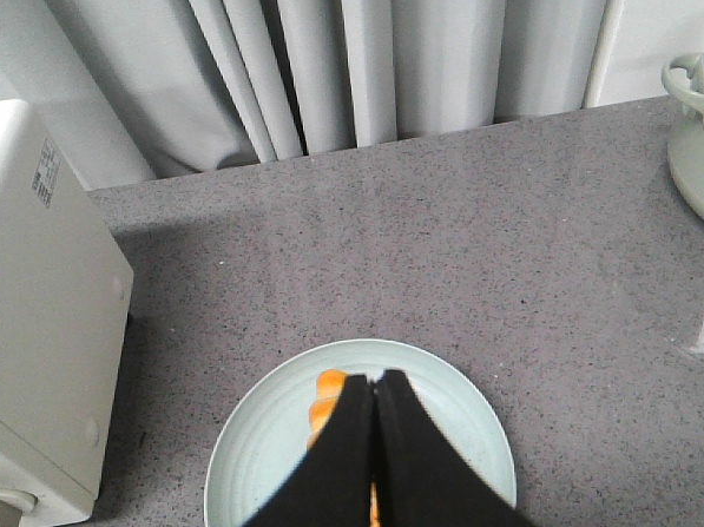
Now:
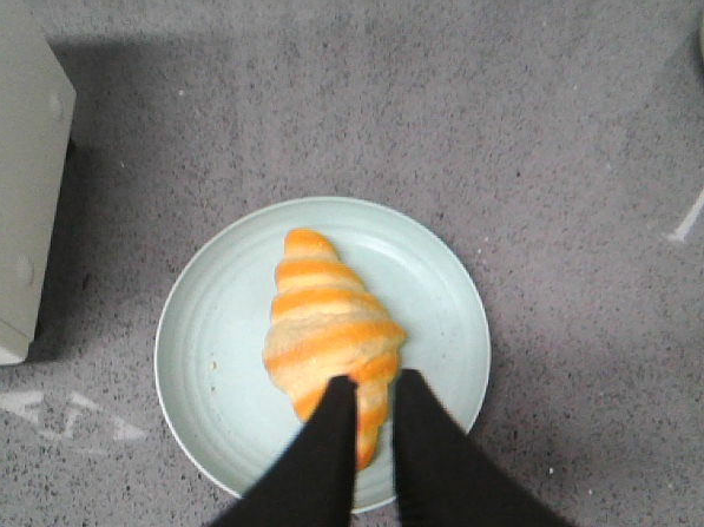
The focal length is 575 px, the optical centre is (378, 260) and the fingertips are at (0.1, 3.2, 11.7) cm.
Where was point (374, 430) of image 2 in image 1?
out of view
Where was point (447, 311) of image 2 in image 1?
[471, 437]
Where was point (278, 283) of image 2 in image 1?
[312, 424]
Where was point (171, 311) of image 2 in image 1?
[218, 460]
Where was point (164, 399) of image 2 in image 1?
out of view
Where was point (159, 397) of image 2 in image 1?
out of view
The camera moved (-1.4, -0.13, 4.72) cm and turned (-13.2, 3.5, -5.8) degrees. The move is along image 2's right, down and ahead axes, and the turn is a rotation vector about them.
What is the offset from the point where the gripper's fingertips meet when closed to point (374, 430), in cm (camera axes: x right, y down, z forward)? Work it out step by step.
Same point in image 1: out of view, so can't triangulate
Estimated depth: about 32.8 cm
Right of the camera = (x - centre x) * depth / focal length = (374 - 378) * 32.8 / 575 = -0.2 cm
Down from the camera = (y - centre y) * depth / focal length = (430 - 260) * 32.8 / 575 = 9.7 cm
From the fingertips = (right, down, depth) - fingertips = (-0.2, 9.7, 32.8) - (0.1, 3.2, 11.7) = (-0.3, 6.5, 21.1) cm
Would the fingertips close on that exact spot? no
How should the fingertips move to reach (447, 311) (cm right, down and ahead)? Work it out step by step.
Same point in image 1: (471, 437)
Lens distortion: small
Without the rotation = (471, 437) rotated by (13.2, -3.5, 5.8) degrees = (421, 305)
Parallax in x = 421 - 447 = -26 px
Pixels from centre = 421 - 378 = 43 px
Depth = (focal length * move right - pixels from centre * move ahead) / parallax = (575 * (-1.4) - 43 * 4.72) / (-26) = (-805 - 202.96) / (-26) = -1007.96 / (-26) = 38.8 cm
Right of the camera = (x - centre x) * depth / focal length = (447 - 378) * 38.8 / 575 = 4.7 cm
Down from the camera = (y - centre y) * depth / focal length = (311 - 260) * 38.8 / 575 = 3.4 cm
From the fingertips = (right, down, depth) - fingertips = (4.7, 3.4, 38.8) - (0.1, 3.2, 11.7) = (4.6, 0.2, 27.1) cm
Would the fingertips close on that exact spot? no
